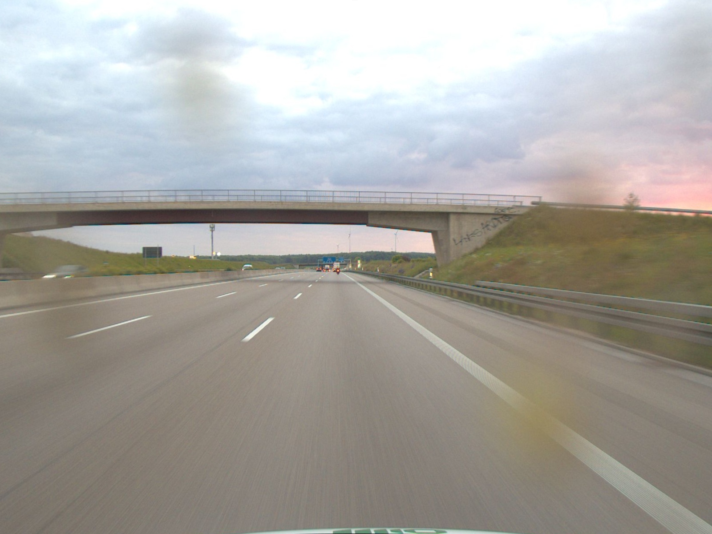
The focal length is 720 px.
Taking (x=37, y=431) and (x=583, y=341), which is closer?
(x=37, y=431)

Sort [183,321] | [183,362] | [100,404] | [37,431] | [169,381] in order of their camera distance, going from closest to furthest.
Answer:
[37,431]
[100,404]
[169,381]
[183,362]
[183,321]

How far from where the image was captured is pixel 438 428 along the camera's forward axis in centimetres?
682

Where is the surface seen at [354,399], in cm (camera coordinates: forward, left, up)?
(821, 2, -144)

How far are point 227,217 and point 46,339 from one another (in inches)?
2127

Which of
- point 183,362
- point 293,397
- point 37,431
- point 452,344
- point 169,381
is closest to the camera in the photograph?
point 37,431

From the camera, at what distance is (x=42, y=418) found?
7009 millimetres

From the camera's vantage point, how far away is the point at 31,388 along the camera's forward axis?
28.3 ft

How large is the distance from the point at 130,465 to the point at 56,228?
6974 cm

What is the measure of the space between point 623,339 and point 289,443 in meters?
10.2

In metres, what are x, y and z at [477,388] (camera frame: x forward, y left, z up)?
(9.10, -1.54, -1.46)

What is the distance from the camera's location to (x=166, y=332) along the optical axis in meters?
15.8

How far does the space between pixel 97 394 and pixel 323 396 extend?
103 inches

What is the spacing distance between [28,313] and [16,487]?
17.8m

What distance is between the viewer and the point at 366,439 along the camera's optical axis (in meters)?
6.38

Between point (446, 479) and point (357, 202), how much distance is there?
61.4 meters

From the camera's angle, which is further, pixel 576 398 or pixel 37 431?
pixel 576 398

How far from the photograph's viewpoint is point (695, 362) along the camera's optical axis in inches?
449

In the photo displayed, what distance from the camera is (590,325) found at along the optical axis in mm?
17282

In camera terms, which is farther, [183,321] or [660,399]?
[183,321]

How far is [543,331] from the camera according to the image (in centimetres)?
1725

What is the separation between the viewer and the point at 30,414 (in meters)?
7.32

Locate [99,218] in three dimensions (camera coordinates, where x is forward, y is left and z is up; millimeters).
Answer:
(67049, 24052, 4337)
